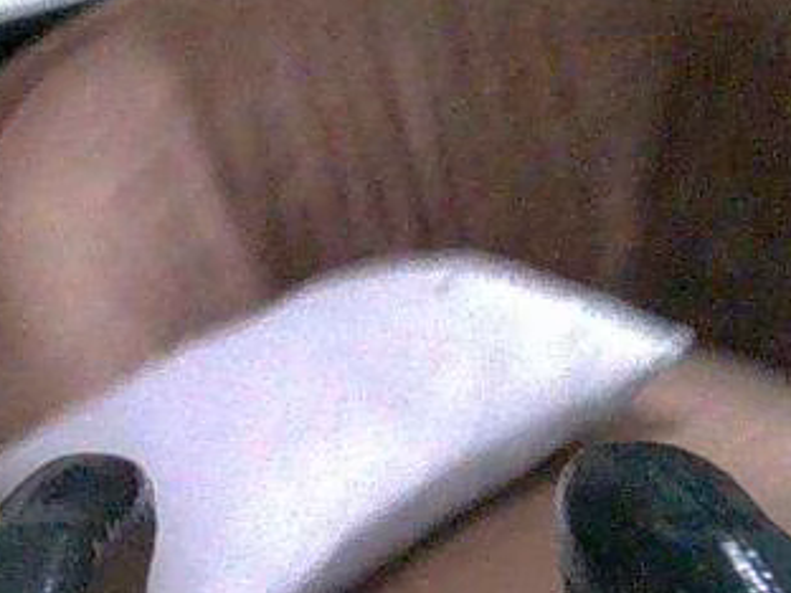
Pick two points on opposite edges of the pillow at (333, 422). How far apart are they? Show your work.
Physical size: about 18.9 cm
Opposite edges: (259, 315), (415, 540)
Size in the image = sqrt((415 - 259)^2 + (540 - 315)^2) = 274 px
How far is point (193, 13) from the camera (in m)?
0.897
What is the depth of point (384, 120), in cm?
89.8
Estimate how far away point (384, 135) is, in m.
0.899
